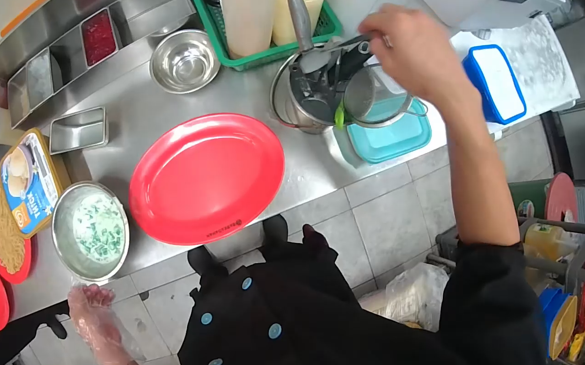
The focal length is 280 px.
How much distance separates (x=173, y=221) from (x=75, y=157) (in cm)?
27.9

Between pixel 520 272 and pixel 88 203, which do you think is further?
pixel 88 203

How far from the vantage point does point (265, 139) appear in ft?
1.606

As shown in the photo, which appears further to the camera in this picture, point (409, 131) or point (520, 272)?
point (409, 131)

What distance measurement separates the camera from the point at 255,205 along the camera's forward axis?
0.485 m

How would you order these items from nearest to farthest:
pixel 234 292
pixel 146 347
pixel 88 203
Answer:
pixel 234 292 → pixel 88 203 → pixel 146 347

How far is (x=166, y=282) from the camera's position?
128.4 cm

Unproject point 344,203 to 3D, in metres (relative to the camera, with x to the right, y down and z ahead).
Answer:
(0.260, 0.105, 1.398)

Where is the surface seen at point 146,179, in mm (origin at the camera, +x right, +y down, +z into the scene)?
(-260, -10, 456)

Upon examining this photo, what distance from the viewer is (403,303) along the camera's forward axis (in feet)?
3.476

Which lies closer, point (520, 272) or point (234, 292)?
point (520, 272)

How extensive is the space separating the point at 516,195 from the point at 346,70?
168.5 centimetres

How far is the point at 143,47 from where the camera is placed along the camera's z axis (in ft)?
1.586

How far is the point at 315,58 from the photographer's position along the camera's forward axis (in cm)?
37.6

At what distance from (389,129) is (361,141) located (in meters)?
0.066

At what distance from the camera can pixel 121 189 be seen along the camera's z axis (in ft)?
1.514

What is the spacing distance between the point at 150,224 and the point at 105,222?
94mm

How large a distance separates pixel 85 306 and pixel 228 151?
1.206ft

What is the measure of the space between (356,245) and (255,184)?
104.8cm

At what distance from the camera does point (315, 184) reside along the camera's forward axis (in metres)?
0.519

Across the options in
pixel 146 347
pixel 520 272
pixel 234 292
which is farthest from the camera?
pixel 146 347

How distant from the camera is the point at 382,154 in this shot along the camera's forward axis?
49.9 cm

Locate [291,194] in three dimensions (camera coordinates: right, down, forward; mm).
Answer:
(-1, 23, 513)
